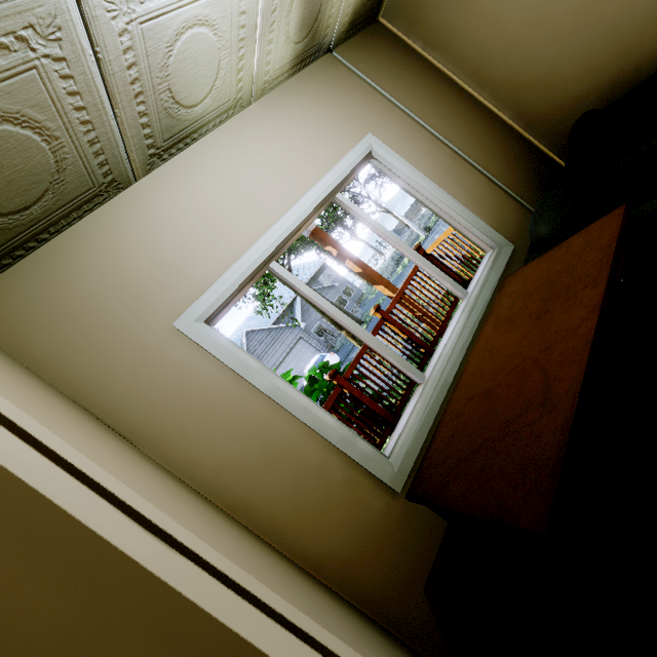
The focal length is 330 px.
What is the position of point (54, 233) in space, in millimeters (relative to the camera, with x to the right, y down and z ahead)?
(-1311, -455, 1574)

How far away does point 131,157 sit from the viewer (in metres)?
1.67

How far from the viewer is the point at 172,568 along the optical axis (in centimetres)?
44

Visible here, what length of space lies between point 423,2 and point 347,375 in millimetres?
3579

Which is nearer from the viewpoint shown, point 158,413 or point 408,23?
point 158,413

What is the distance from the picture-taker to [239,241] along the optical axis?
187 centimetres

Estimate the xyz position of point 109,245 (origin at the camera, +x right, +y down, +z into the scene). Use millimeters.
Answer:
(-1100, -415, 1649)

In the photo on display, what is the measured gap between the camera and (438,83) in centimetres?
298

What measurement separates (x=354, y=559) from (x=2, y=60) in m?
2.24

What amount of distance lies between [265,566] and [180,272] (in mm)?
1366

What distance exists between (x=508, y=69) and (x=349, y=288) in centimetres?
3583

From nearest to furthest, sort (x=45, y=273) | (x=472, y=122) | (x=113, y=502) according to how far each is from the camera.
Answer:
(x=113, y=502) < (x=45, y=273) < (x=472, y=122)

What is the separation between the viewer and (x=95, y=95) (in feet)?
4.34

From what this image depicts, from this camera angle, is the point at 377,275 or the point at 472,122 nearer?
the point at 472,122

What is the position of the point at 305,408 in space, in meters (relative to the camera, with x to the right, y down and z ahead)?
(-0.12, 0.40, 1.65)

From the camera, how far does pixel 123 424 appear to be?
1413 millimetres

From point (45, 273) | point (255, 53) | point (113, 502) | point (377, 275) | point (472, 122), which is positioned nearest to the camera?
point (113, 502)

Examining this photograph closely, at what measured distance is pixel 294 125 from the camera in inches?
90.1

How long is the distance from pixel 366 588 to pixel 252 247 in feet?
5.82

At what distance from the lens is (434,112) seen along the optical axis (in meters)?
2.81

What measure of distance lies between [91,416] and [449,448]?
1483 mm

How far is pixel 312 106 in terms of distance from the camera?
2408 millimetres

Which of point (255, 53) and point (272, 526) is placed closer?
point (272, 526)
